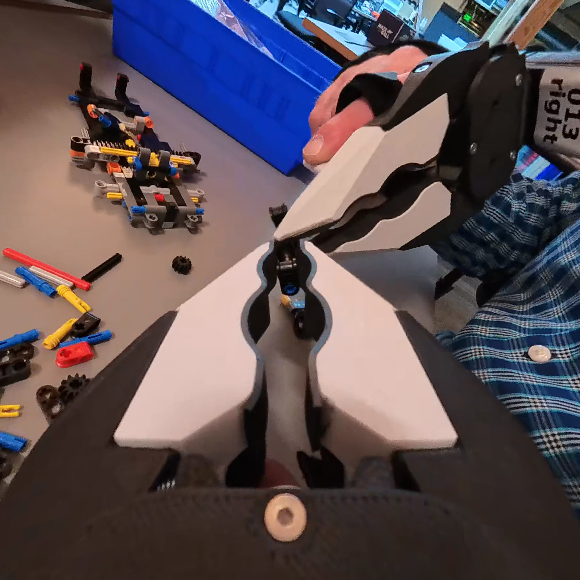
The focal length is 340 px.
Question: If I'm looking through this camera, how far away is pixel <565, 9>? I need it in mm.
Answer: about 4765 millimeters

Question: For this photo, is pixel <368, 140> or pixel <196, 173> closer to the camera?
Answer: pixel <368, 140>

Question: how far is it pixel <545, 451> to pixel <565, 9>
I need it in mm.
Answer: about 7215 millimeters

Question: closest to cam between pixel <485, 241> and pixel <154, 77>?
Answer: pixel <485, 241>

